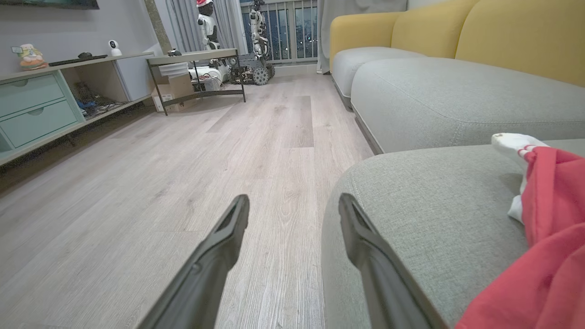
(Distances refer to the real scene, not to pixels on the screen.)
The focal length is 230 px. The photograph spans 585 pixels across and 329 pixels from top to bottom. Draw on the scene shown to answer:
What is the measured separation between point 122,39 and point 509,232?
9.476 ft

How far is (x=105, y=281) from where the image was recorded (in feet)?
1.98

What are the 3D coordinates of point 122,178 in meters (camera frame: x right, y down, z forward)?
(-0.816, 0.065, 1.090)

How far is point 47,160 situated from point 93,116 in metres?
0.38

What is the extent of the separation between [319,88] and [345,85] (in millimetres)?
848

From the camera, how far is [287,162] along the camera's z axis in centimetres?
108.9

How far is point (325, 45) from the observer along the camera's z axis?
10.250 feet

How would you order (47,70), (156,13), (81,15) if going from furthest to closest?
(156,13)
(81,15)
(47,70)

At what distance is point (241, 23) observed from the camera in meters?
3.14

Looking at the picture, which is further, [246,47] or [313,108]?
[246,47]

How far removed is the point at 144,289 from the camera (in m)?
0.57

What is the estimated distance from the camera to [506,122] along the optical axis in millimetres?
469

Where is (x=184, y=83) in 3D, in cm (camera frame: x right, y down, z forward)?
(-98.7, -74.8, 208.4)

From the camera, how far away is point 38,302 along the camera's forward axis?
558 mm

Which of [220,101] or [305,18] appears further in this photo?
[305,18]

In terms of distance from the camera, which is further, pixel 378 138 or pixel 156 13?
pixel 156 13

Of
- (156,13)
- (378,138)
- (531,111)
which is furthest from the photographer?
(156,13)

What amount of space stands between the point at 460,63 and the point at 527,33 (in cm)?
24.4

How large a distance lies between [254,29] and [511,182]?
311.1 centimetres

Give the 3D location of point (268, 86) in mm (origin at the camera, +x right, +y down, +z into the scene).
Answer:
(-278, -940, 2747)

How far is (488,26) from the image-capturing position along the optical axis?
107.5cm

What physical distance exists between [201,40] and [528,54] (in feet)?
10.43

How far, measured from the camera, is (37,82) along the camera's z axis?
1155 millimetres
